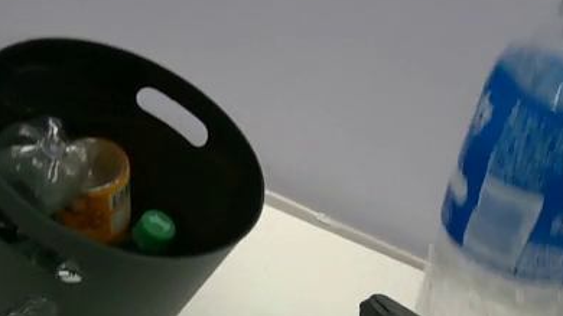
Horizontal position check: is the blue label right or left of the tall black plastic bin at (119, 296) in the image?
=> right
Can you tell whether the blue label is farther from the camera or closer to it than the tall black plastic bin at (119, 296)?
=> closer
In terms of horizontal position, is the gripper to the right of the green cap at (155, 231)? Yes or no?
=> Yes
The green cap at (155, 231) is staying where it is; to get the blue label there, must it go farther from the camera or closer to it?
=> farther
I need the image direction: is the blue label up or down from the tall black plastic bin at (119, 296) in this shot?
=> up
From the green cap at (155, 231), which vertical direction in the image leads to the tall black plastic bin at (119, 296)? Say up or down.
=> down
